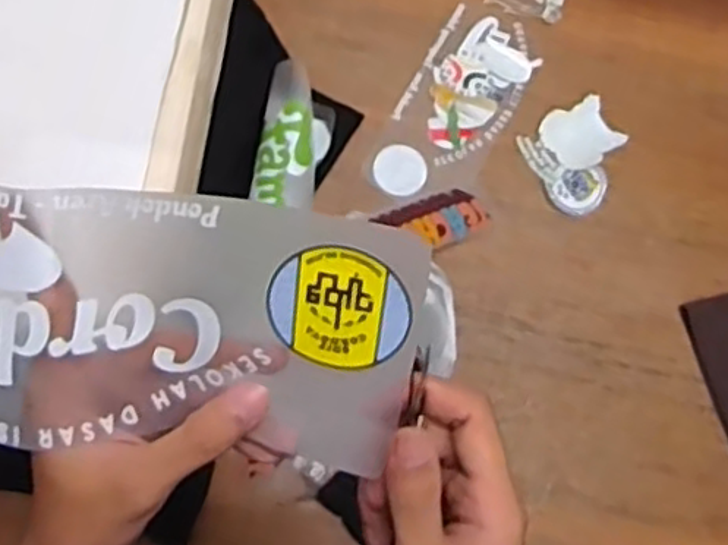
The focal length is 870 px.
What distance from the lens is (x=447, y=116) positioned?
895 mm

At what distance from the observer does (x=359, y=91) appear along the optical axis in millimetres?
890

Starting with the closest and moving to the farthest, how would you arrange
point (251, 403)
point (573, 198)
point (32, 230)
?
point (32, 230) → point (251, 403) → point (573, 198)

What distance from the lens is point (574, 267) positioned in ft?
2.88

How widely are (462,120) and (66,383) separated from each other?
0.63m

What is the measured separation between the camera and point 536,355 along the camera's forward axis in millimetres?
838

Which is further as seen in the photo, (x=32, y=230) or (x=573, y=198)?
(x=573, y=198)

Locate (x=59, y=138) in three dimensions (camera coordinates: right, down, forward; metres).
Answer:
(-0.241, -0.106, 0.668)

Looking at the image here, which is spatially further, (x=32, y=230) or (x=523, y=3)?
(x=523, y=3)

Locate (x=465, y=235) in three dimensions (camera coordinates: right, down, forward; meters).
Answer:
(0.098, -0.037, 0.850)

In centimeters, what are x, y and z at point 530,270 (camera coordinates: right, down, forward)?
(16.4, -0.3, 86.8)

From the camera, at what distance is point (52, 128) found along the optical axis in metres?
0.67

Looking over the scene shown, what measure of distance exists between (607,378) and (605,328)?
4.8 cm

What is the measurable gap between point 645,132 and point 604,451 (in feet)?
1.07

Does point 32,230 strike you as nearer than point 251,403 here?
Yes

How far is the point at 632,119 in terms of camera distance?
0.91 meters

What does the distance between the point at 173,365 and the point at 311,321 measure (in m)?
0.06

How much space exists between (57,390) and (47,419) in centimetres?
1.2

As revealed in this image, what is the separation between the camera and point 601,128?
2.949 ft

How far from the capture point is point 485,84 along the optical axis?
2.984 ft

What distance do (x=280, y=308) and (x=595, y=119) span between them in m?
0.66

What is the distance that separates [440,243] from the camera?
832mm

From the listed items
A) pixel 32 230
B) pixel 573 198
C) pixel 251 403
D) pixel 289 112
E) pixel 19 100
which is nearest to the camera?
pixel 32 230
